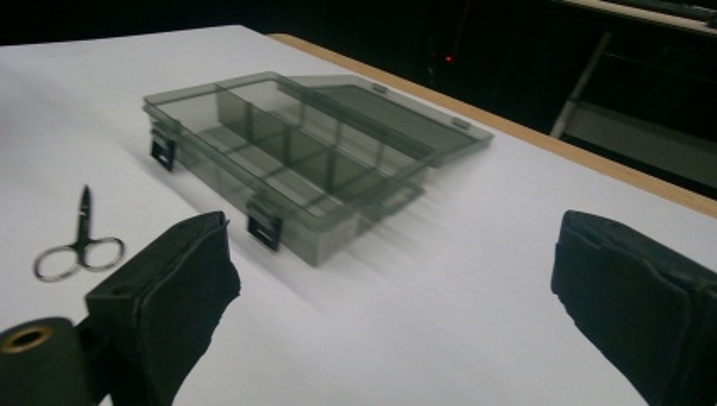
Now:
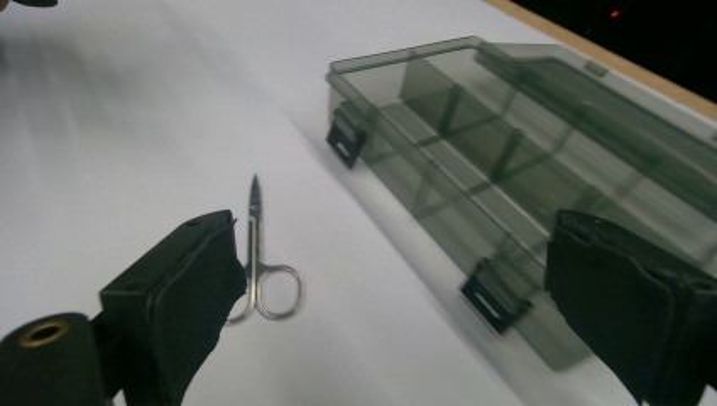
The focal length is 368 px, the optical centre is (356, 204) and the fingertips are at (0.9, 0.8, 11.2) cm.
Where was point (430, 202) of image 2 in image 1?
[233, 185]
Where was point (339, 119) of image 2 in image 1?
[154, 135]
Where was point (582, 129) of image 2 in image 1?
[347, 122]
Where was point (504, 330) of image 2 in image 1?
[277, 247]
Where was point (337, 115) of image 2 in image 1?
[154, 135]
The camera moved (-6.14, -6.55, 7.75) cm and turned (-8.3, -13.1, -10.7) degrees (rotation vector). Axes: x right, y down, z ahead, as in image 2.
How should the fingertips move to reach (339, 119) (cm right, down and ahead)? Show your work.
Match in image 1: (154, 135)
Lens distortion: small
Corrected for the turn = (154, 135) rotated by (8.3, 13.1, 10.7) degrees = (266, 59)
Disparity in x = 266 - 339 = -73 px
Pixels from centre = 266 - 356 = -90 px
Depth = (focal length * move right - pixels from centre * move ahead) / disparity = (368 * (-6.14) - (-90) * 7.75) / (-73) = (-2259.52 - (-697.5)) / (-73) = -1562.02 / (-73) = 21.4 cm
Right of the camera = (x - centre x) * depth / focal length = (339 - 356) * 21.4 / 368 = -1.0 cm
Down from the camera = (y - centre y) * depth / focal length = (119 - 204) * 21.4 / 368 = -4.9 cm
Offset = (right, down, depth) - fingertips = (-1.0, -4.9, 21.4) - (0.9, 0.8, 11.2) = (-1.9, -5.7, 10.2) cm
Between the fingers? no
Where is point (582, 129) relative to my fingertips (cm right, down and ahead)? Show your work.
Match in image 1: (347, 122)
Lens distortion: small
Corrected for the turn = (347, 122) rotated by (8.3, 13.1, 10.7) degrees = (455, 69)
Disparity in x = 455 - 582 = -127 px
Pixels from centre = 455 - 356 = 99 px
Depth = (focal length * move right - pixels from centre * move ahead) / disparity = (368 * (-6.14) - 99 * 7.75) / (-127) = (-2259.52 - 767.25) / (-127) = -3026.77 / (-127) = 23.8 cm
Right of the camera = (x - centre x) * depth / focal length = (582 - 356) * 23.8 / 368 = 14.6 cm
Down from the camera = (y - centre y) * depth / focal length = (129 - 204) * 23.8 / 368 = -4.9 cm
Offset = (right, down, depth) - fingertips = (14.6, -4.9, 23.8) - (0.9, 0.8, 11.2) = (13.7, -5.7, 12.6) cm
Between the fingers? no
